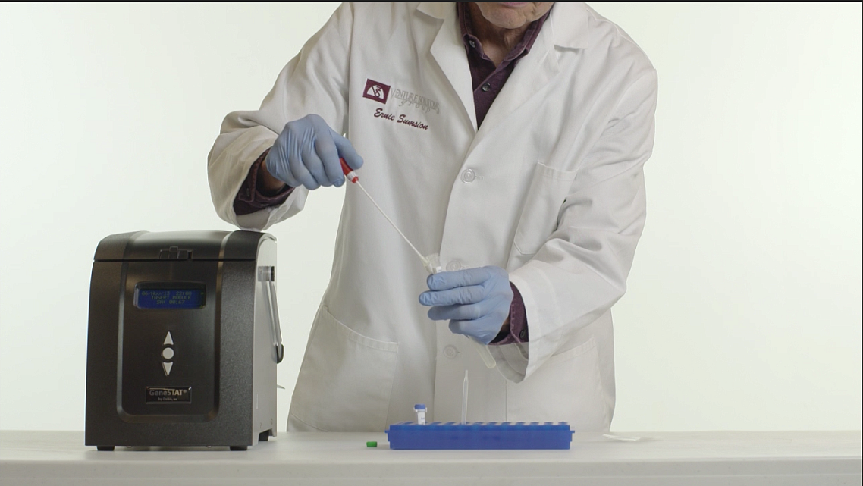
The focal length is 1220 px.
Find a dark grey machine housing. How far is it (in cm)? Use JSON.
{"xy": [183, 340], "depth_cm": 143.5}
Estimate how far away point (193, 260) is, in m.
1.450
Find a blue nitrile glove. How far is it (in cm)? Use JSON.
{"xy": [311, 155], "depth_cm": 157.1}
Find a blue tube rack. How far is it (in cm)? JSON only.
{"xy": [480, 436], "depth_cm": 137.2}
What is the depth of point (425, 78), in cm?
183.4
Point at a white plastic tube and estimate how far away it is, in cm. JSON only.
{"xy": [477, 345], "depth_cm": 159.0}
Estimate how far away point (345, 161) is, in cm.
159.8
